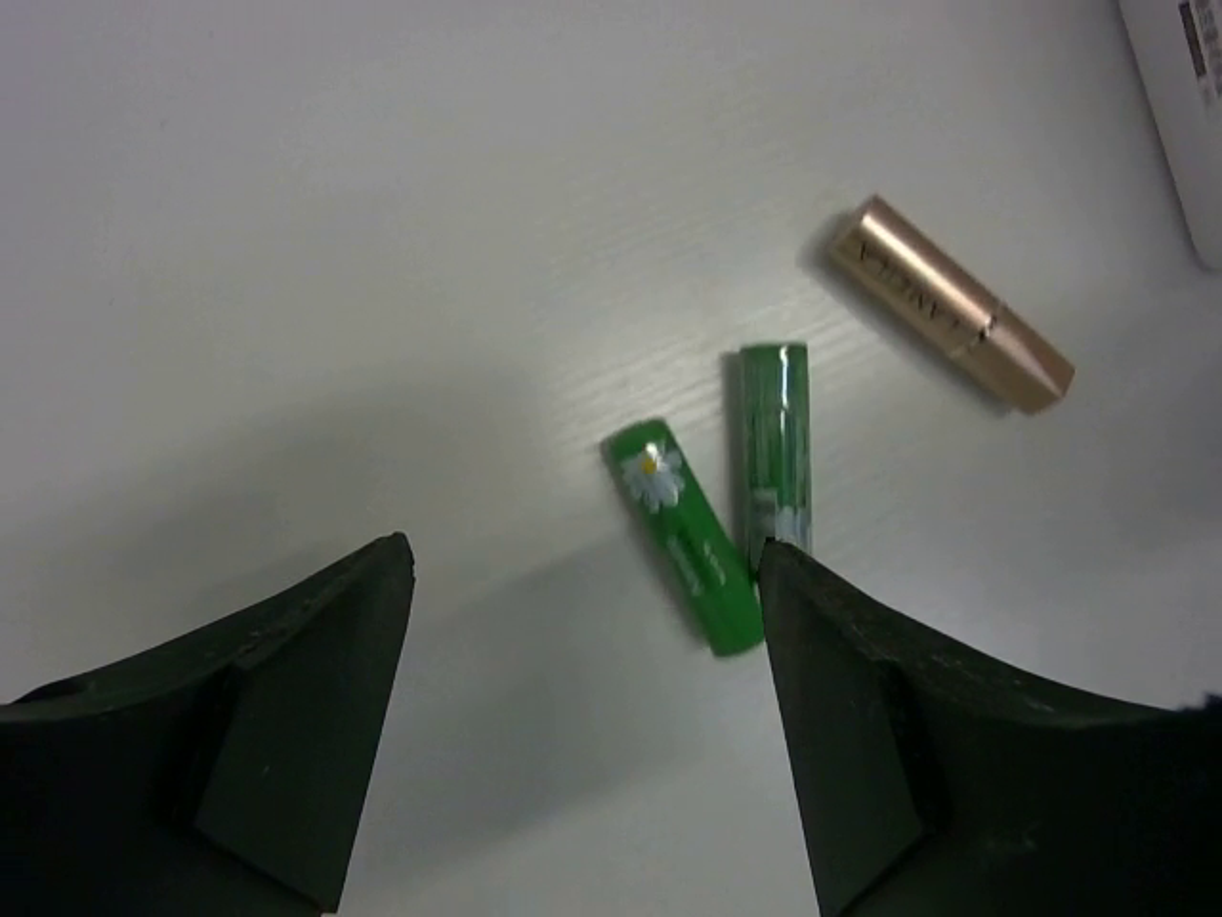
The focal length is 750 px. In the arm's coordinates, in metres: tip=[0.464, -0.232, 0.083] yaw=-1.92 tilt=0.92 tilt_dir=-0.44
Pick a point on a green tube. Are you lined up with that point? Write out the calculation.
Green tube: pixel (642, 453)
Spot straight below the gripper: (565, 535)
Gap right in the image ≈ 0.020 m
Gap up in the image ≈ 0.022 m
Image right, in the arm's axes = (cos(yaw), sin(yaw)) = (cos(-1.92), sin(-1.92)) = (-0.342, -0.940)
Image up, in the arm's axes = (-sin(yaw), cos(yaw)) = (0.940, -0.342)
Move = gap right × image right + gap up × image up = 0.020 × (-0.342, -0.940) + 0.022 × (0.940, -0.342) = (0.014, -0.026) m
Goal = tip + move = (0.464, -0.232) + (0.014, -0.026) = (0.478, -0.258) m
Distance to move = √(0.014² + (-0.026)²) = 0.030 m
Lined up (within 0.02 m)? 0.030 ≥ 0.02, so no
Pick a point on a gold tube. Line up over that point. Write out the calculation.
Gold tube: pixel (888, 256)
Spot straight below the gripper: (565, 535)
Gap right in the image ≈ 0.087 m
Gap up in the image ≈ 0.075 m
Image right, in the arm's axes = (cos(yaw), sin(yaw)) = (cos(-1.92), sin(-1.92)) = (-0.342, -0.940)
Image up, in the arm's axes = (-sin(yaw), cos(yaw)) = (0.940, -0.342)
Move = gap right × image right + gap up × image up = 0.087 × (-0.342, -0.940) + 0.075 × (0.940, -0.342) = (0.041, -0.107) m
Goal = tip + move = (0.464, -0.232) + (0.041, -0.107) = (0.505, -0.339) m
Distance to move = √(0.041² + (-0.107)²) = 0.115 m
Lined up to begin with (within 0.02 m)? 0.115 ≥ 0.02, so no
